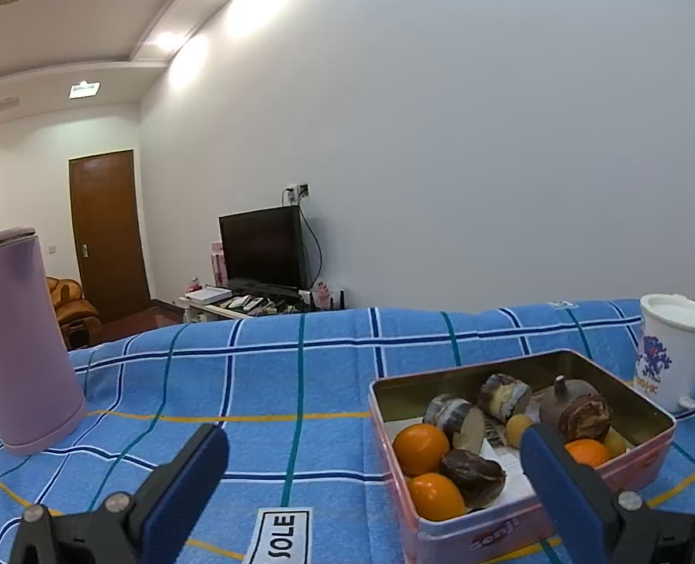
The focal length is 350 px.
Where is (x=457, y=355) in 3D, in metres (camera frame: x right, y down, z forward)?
(0.109, 0.072, 0.332)

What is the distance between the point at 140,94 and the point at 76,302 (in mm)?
2680

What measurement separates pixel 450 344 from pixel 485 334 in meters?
0.040

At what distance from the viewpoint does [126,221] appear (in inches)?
149.50

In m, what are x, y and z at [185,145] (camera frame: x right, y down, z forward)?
(-1.492, -1.291, 2.814)

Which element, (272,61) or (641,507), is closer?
(641,507)

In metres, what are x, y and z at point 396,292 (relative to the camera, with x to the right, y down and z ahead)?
(0.223, 0.048, 1.602)

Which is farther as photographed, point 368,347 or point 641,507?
point 368,347

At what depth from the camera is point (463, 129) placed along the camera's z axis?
1233 mm

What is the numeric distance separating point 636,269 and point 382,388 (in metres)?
1.134

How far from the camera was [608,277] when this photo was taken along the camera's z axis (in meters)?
0.965

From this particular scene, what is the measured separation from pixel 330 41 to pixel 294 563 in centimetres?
202.4

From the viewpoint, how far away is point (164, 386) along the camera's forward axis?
0.338 m

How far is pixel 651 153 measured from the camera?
77.3 cm

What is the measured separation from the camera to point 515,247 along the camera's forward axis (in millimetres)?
1193

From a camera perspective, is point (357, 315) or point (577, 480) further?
point (357, 315)

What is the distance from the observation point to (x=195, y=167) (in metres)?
2.712

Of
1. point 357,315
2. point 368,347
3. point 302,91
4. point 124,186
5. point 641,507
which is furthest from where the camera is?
point 124,186

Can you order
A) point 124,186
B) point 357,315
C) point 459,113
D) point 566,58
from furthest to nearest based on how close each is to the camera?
point 124,186 > point 459,113 > point 566,58 > point 357,315

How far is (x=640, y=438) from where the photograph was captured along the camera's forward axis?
18.2 centimetres

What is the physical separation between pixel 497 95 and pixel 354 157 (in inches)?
28.80

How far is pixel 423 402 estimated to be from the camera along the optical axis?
0.279 metres

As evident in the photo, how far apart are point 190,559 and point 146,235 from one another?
4.642 meters
